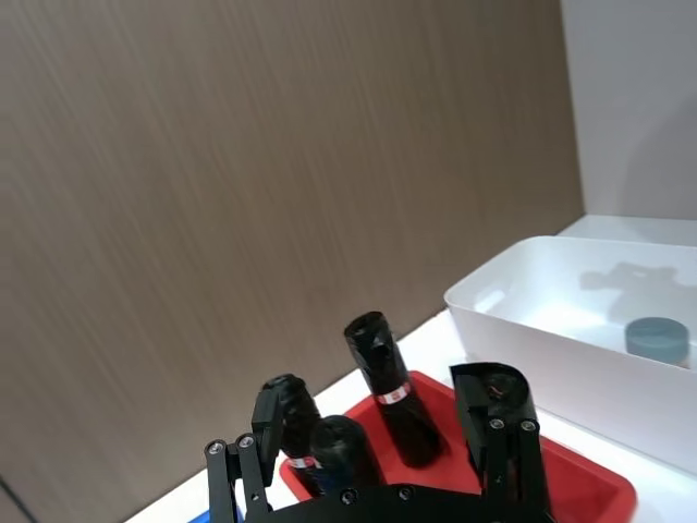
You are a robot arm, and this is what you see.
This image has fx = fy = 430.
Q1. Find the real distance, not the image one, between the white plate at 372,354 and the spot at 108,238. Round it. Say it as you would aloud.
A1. not in the image

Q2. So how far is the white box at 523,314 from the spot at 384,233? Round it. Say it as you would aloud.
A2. twenty-two centimetres

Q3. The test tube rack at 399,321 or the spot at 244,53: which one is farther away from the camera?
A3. not found

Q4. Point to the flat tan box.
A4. not in the image

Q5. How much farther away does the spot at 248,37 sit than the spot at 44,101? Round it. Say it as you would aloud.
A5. nine centimetres

